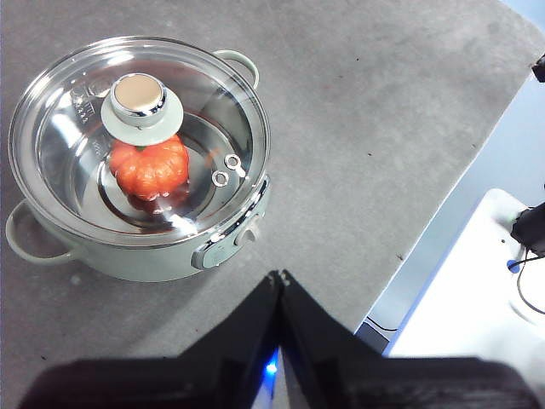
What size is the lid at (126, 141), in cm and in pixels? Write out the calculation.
True span ≈ 24.2 cm
Opposite edges: (9, 141), (268, 141)
Apparent span = 268 − 9 = 259 px
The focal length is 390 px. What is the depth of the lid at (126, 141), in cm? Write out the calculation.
Distance = focal length × true span / apparent span = 390 × 24.2 / 259 = 36.4 cm
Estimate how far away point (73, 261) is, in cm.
45.4
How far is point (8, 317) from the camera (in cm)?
42.0
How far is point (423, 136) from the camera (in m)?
0.614
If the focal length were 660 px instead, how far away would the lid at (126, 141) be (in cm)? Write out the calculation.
Distance = focal length × true span / apparent span = 660 × 24.2 / 259 = 61.7 cm
